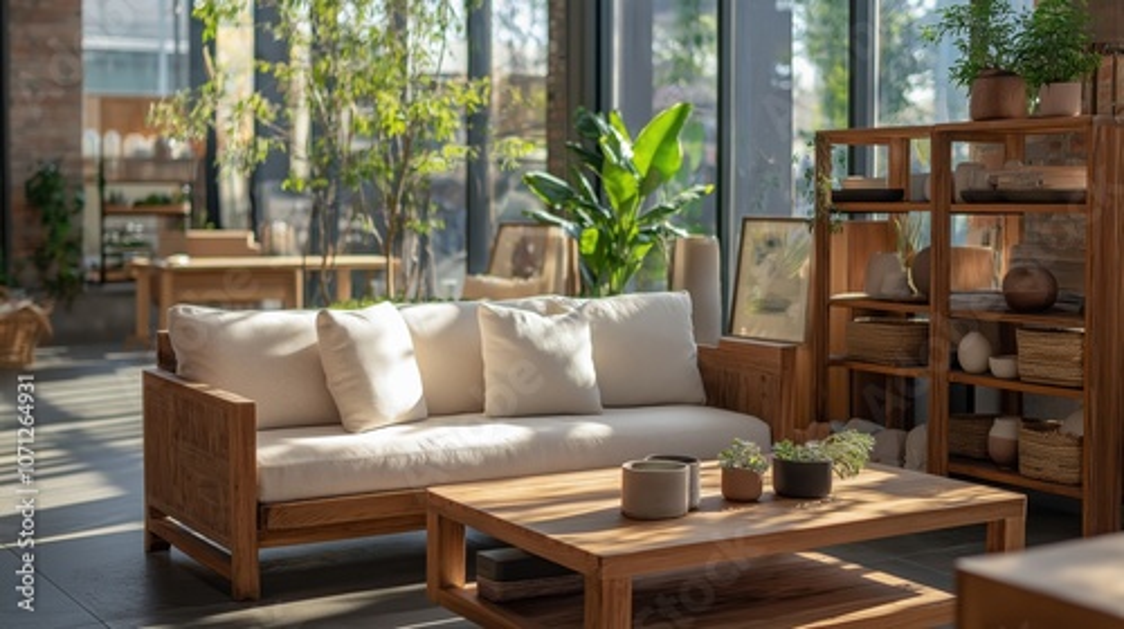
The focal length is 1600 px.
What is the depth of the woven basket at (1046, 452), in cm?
555.9
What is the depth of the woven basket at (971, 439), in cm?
600.4
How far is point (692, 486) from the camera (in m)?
4.113
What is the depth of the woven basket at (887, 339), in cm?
620.3
